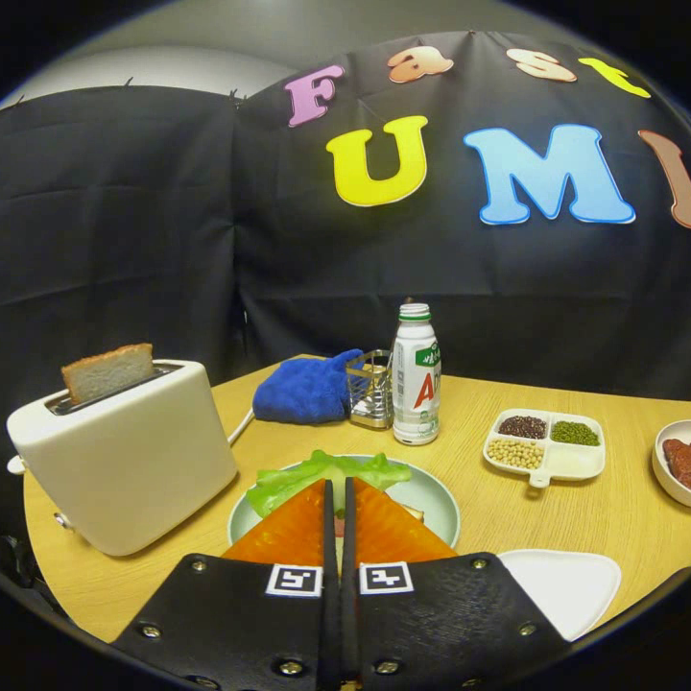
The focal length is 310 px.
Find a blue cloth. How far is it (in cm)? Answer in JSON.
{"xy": [305, 389], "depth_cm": 50.6}
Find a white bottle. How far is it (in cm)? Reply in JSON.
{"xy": [417, 376], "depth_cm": 37.4}
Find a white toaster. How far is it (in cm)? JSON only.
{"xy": [127, 461], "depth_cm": 20.8}
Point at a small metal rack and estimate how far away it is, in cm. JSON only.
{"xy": [372, 389], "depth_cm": 47.6}
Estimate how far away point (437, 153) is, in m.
0.572
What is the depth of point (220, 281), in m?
1.035
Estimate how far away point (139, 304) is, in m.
0.810
